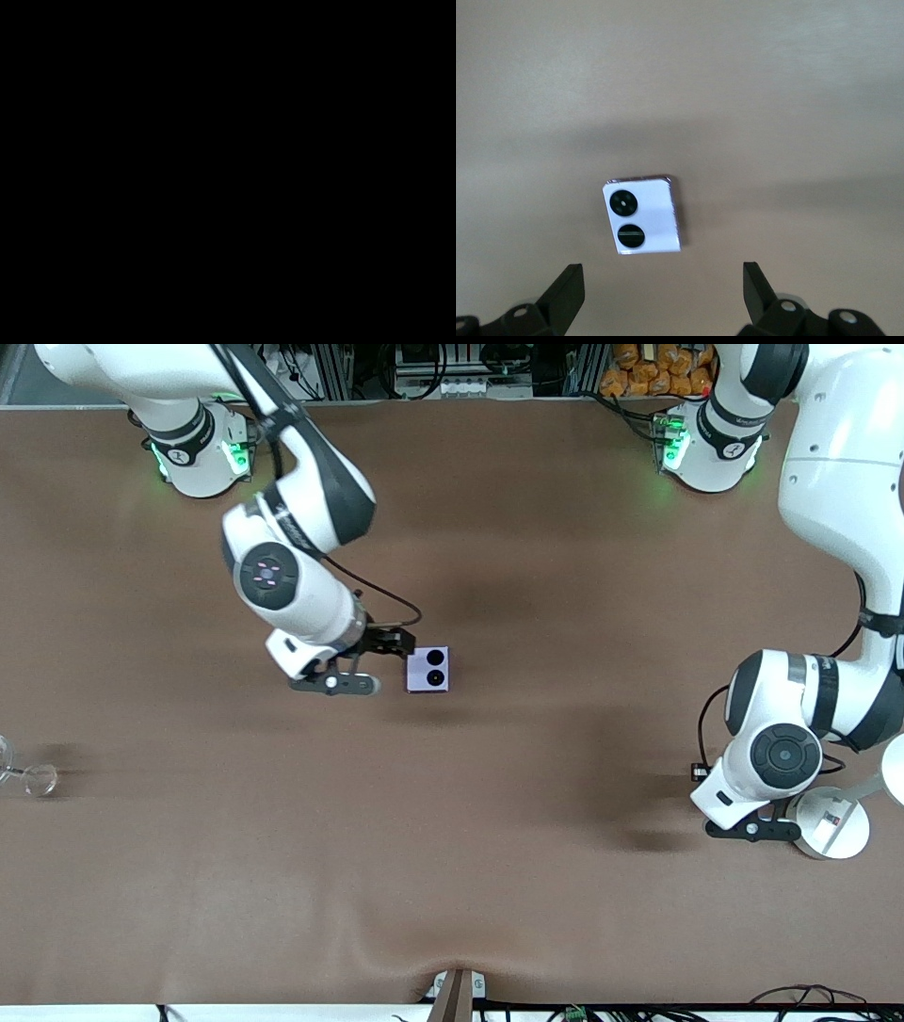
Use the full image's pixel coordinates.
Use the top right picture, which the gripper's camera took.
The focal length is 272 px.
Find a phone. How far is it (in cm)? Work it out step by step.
Pixel: (642, 213)
Edges: (635, 177), (648, 253)
Span in pixels = √((648 - 635)² + (253 - 177)²) = 77 px
Real span ≈ 8.7 cm
Depth = focal length · real span / span in pixels = 272 · 8.7 / 77 = 30.7 cm
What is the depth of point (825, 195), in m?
0.266
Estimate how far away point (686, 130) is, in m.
0.270
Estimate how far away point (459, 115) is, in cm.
30.2
